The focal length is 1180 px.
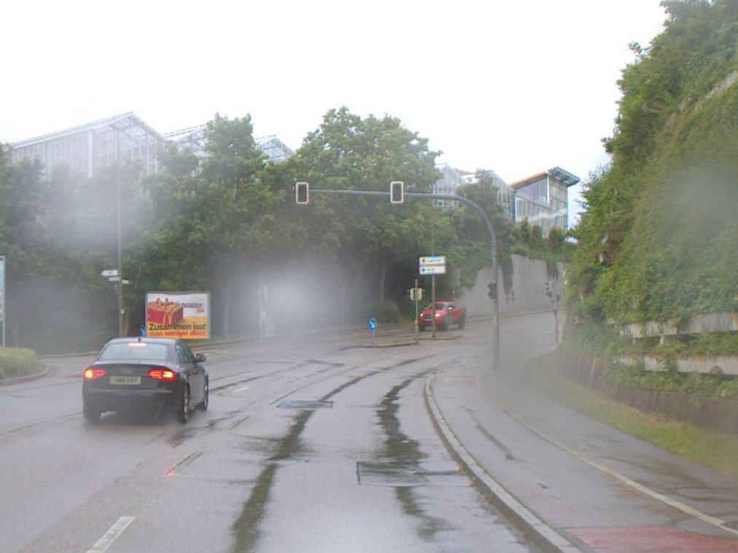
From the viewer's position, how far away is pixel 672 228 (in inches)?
901

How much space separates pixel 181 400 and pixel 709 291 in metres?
8.44

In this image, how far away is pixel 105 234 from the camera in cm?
6569

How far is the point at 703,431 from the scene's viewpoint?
52.8ft

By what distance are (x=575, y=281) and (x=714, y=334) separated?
70.4ft

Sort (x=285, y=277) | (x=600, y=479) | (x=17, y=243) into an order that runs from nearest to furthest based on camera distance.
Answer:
1. (x=600, y=479)
2. (x=17, y=243)
3. (x=285, y=277)

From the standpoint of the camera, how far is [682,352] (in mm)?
18990

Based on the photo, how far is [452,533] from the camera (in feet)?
30.7

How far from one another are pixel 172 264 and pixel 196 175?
529cm

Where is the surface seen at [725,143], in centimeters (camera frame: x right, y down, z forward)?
(546, -193, 1868)

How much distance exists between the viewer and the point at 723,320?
17565 millimetres

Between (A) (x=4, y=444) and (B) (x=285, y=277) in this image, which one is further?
(B) (x=285, y=277)

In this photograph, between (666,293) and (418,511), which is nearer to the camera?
(418,511)

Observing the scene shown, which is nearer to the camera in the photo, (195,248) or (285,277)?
(195,248)

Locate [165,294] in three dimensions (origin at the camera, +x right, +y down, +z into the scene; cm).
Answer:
(-1191, 99, 6819)

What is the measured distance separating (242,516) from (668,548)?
3.60 metres

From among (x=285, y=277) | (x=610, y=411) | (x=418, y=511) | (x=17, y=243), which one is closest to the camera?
(x=418, y=511)

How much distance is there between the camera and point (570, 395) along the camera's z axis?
2457 centimetres

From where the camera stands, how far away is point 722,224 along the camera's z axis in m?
19.8

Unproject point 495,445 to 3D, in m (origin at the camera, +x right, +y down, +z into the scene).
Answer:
(1.68, 2.14, 15.70)

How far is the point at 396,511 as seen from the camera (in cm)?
1051

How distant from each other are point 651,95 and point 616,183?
2.59 meters

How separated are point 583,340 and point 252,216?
4308 cm
